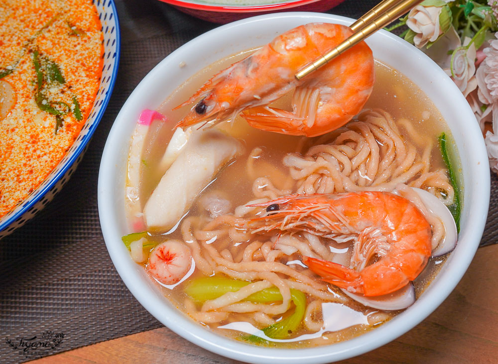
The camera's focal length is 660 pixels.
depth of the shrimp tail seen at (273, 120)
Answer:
approximately 31.0 centimeters
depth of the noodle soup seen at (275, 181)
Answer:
approximately 33.4 centimeters
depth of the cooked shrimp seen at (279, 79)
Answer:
approximately 29.5 centimeters
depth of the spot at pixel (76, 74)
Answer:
approximately 38.6 centimeters
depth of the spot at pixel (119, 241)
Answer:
approximately 30.8 centimeters
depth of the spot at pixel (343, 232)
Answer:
approximately 30.4 centimeters
